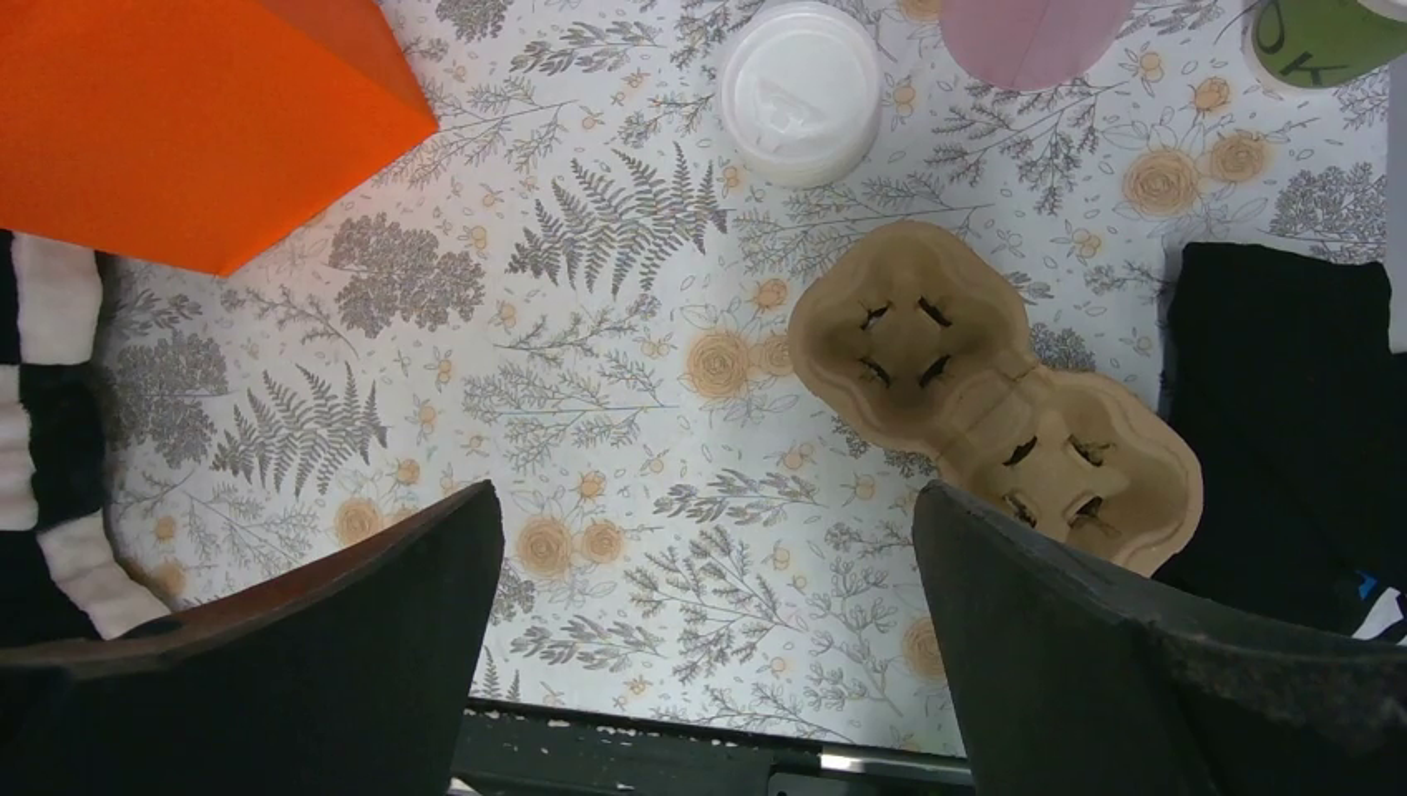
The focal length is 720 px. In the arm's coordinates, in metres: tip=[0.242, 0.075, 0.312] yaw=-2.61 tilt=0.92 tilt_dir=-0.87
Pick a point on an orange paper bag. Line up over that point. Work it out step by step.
Orange paper bag: at (203, 115)
Where the gripper would land: (820, 447)
Gap right in the picture ≈ -0.331 m
Gap up in the picture ≈ 0.192 m
Picture right, in the arm's axes = (cos(yaw), sin(yaw)) = (cos(-2.61), sin(-2.61)) = (-0.862, -0.507)
Picture up, in the arm's axes = (-sin(yaw), cos(yaw)) = (0.507, -0.862)
Move = gap right × picture right + gap up × picture up = -0.331 × (-0.862, -0.507) + 0.192 × (0.507, -0.862) = (0.383, 0.002) m
Goal = tip + move = (0.242, 0.075) + (0.383, 0.002) = (0.625, 0.077) m
Length of the move = √(0.383² + 0.002²) = 0.383 m
Already lined up (within 0.02 m)? 0.383 ≥ 0.02, so no
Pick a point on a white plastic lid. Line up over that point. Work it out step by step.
White plastic lid: at (798, 75)
Where the gripper would land: (820, 447)
Gap right in the picture ≈ -0.006 m
Gap up in the picture ≈ 0.217 m
Picture right, in the arm's axes = (cos(yaw), sin(yaw)) = (cos(-2.61), sin(-2.61)) = (-0.862, -0.507)
Picture up, in the arm's axes = (-sin(yaw), cos(yaw)) = (0.507, -0.862)
Move = gap right × picture right + gap up × picture up = -0.006 × (-0.862, -0.507) + 0.217 × (0.507, -0.862) = (0.115, -0.184) m
Goal = tip + move = (0.242, 0.075) + (0.115, -0.184) = (0.357, -0.109) m
Length of the move = √(0.115² + (-0.184)²) = 0.217 m
Already lined up (within 0.02 m)? 0.217 ≥ 0.02, so no
